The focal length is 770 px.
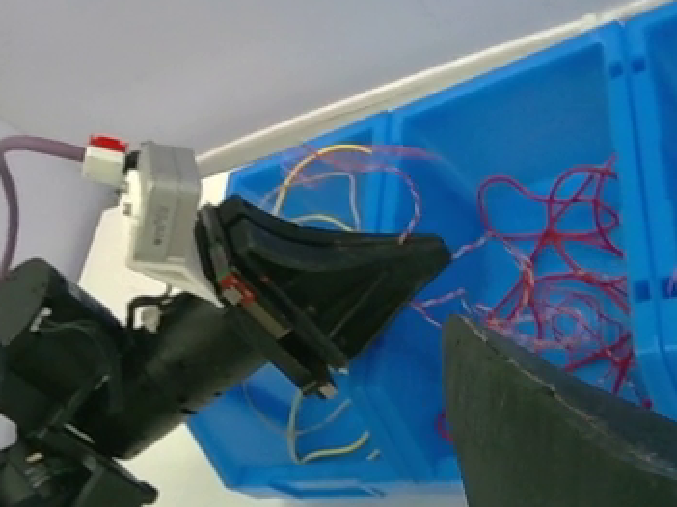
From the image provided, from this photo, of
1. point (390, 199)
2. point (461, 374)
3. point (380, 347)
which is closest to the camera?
point (461, 374)

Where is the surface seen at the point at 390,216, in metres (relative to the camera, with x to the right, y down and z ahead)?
(0.031, -0.023, 0.482)

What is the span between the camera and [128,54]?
73.8 cm

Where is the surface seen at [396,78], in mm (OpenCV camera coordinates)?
(52, -164, 720)

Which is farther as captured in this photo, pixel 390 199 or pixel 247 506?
pixel 247 506

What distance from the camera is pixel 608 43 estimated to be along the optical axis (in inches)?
17.41

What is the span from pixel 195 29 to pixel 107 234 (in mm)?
323

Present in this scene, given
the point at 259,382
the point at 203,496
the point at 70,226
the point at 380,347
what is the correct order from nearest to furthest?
the point at 380,347 < the point at 259,382 < the point at 203,496 < the point at 70,226

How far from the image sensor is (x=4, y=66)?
0.777 m

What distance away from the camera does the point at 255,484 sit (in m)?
0.518

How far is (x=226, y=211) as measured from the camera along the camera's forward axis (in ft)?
1.262

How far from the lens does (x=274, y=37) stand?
2.269ft

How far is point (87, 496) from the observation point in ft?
1.186

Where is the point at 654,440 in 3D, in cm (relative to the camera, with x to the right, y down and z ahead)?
(3.5, 2.1, 9.1)

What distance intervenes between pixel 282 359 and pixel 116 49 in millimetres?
476

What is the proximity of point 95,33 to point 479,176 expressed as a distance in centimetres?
40.1

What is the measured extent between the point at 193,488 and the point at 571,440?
577 millimetres

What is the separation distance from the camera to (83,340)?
356 mm

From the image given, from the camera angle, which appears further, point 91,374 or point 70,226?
point 70,226

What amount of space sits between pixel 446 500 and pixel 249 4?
1.420 feet

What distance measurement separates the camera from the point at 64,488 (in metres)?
0.360

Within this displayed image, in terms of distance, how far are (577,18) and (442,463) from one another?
38.3cm

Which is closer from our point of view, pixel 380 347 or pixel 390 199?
pixel 380 347
